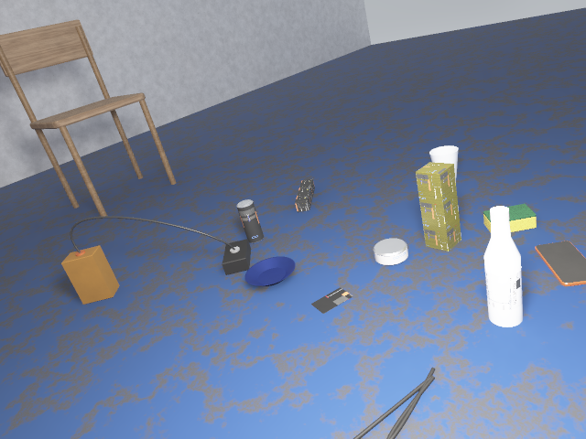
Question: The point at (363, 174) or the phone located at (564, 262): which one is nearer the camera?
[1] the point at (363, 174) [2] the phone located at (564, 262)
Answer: [2] the phone located at (564, 262)

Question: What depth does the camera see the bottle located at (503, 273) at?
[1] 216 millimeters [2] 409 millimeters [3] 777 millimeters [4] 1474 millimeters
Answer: [3] 777 millimeters

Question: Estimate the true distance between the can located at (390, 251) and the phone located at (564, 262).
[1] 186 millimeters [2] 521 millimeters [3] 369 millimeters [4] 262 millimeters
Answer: [3] 369 millimeters

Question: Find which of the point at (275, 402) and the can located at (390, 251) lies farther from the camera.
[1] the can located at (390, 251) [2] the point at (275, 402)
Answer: [1] the can located at (390, 251)

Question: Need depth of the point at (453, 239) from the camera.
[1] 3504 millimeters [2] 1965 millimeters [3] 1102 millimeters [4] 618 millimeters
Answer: [3] 1102 millimeters

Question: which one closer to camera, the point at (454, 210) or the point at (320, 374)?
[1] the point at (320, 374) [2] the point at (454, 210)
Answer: [1] the point at (320, 374)

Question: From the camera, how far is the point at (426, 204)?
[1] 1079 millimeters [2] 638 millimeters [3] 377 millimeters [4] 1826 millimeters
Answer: [1] 1079 millimeters

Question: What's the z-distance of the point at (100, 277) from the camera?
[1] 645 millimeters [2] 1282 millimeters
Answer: [2] 1282 millimeters

